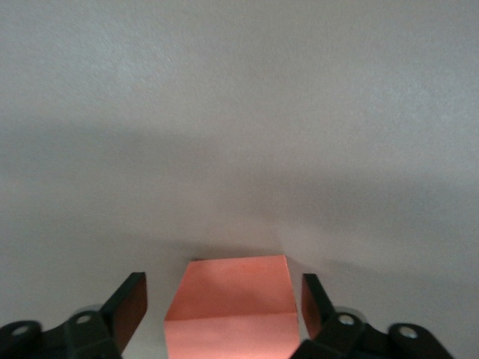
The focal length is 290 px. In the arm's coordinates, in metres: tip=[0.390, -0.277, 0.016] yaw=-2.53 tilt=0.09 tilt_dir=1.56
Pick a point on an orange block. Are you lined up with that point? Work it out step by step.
Orange block: at (231, 307)
Spot straight below the gripper: (223, 292)
Offset right in the image ≈ 0.007 m
Offset up in the image ≈ 0.006 m, ignoring height (the point only appears below the landing spot because of the viewpoint)
Image right, in the arm's axes = (cos(yaw), sin(yaw)) = (cos(-2.53), sin(-2.53)) = (-0.819, -0.574)
Image up, in the arm's axes = (-sin(yaw), cos(yaw)) = (0.574, -0.819)
Move = offset right × image right + offset up × image up = 0.007 × (-0.819, -0.574) + 0.006 × (0.574, -0.819) = (-0.002, -0.009) m
Goal = tip + move = (0.390, -0.277) + (-0.002, -0.009) = (0.388, -0.286) m
Length of the move = √((-0.002)² + (-0.009)²) = 0.009 m
Lined up (within 0.02 m)? 0.009 < 0.02, so yes
